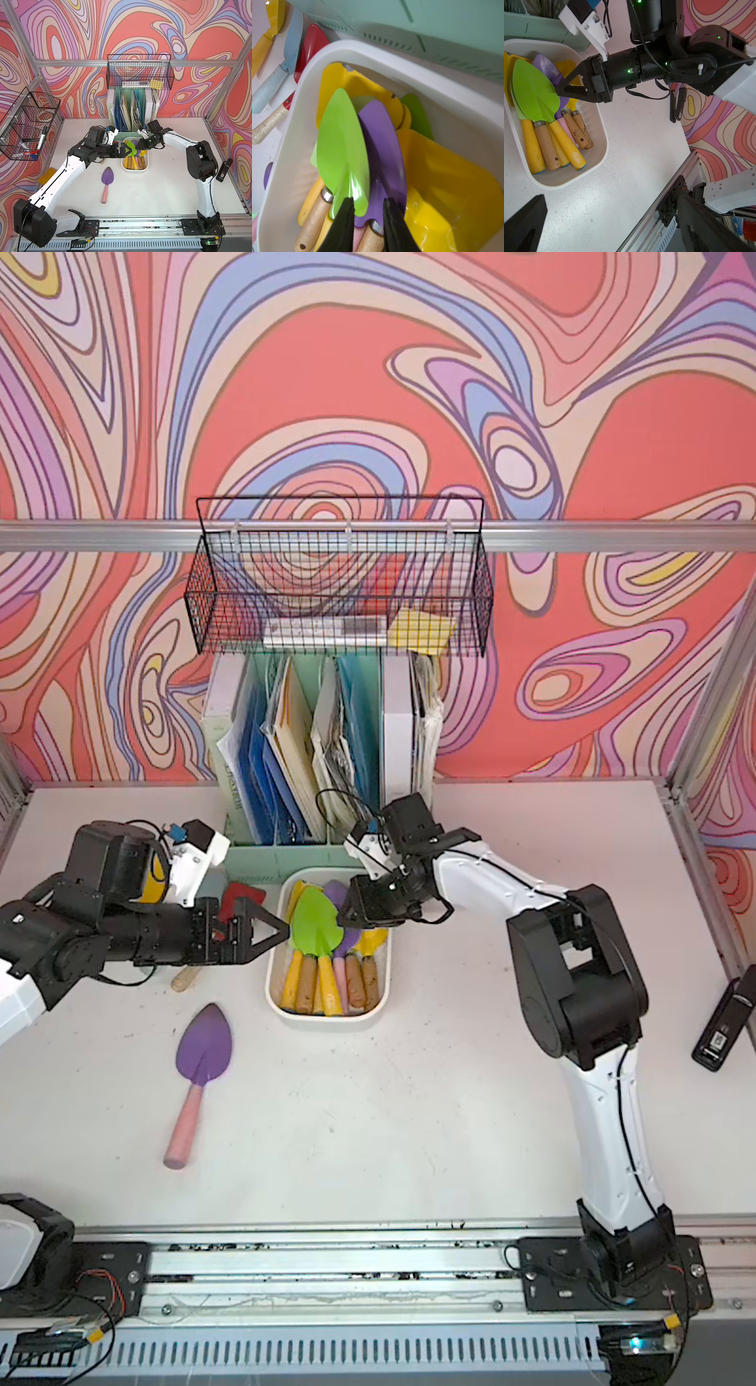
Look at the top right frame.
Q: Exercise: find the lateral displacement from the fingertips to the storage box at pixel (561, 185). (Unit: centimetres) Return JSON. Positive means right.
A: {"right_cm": -8.1}
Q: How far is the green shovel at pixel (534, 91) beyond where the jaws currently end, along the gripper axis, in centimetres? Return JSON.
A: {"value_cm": 18.4}
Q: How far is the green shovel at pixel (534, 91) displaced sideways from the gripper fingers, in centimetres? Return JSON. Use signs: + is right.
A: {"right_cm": -13.4}
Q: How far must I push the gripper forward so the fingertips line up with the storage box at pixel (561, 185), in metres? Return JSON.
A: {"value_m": 0.101}
